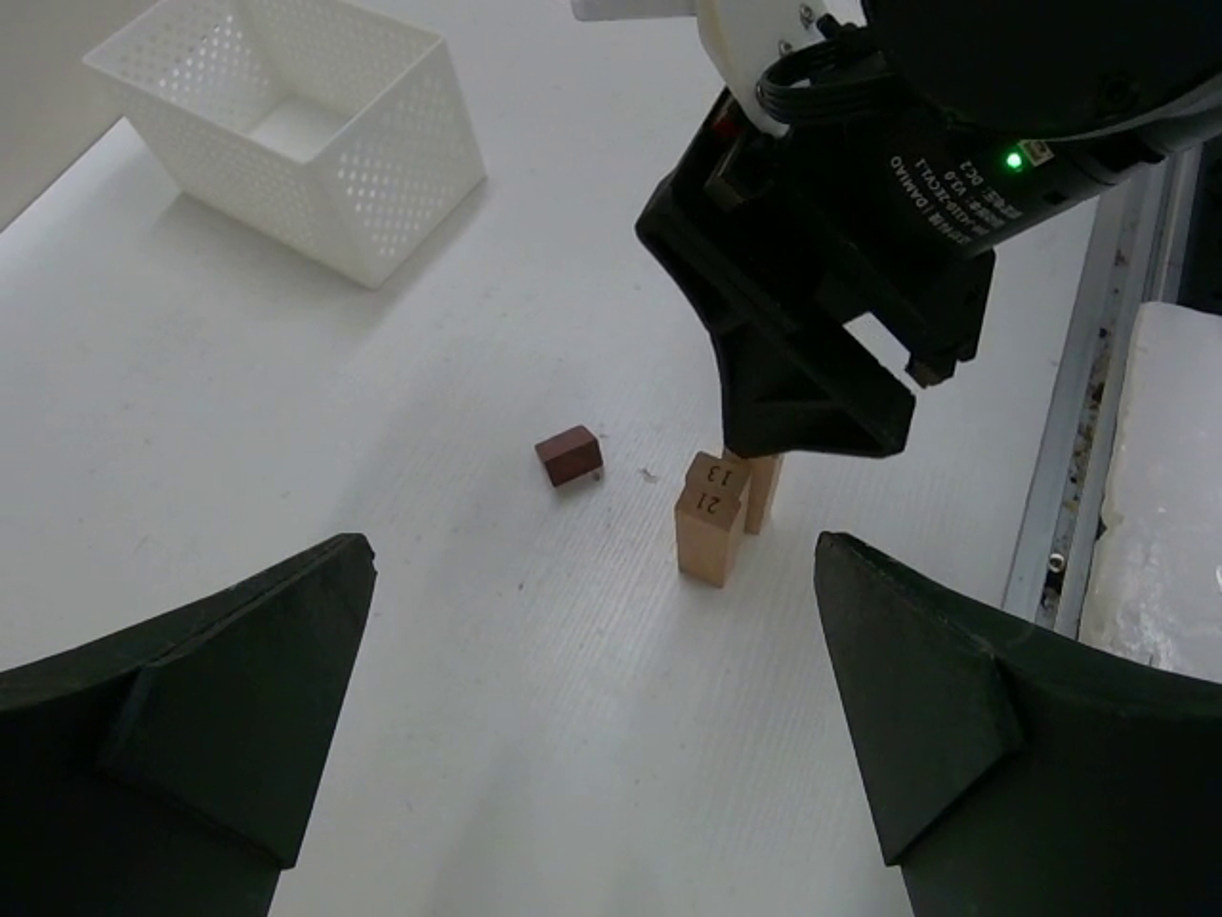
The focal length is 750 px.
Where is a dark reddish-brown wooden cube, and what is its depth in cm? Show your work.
Position in the image: (569, 453)
Endpoints: (545, 466), (599, 443)
Span in the image = √((599 - 545)² + (466 - 443)²) = 59 px
Actual span ≈ 3.0 cm
Distance from the camera = focal length · actual span / span in the image = 750 · 3.0 / 59 = 38.1 cm
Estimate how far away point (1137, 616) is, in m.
0.338
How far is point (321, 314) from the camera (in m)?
0.469
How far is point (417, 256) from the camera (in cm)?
48.4
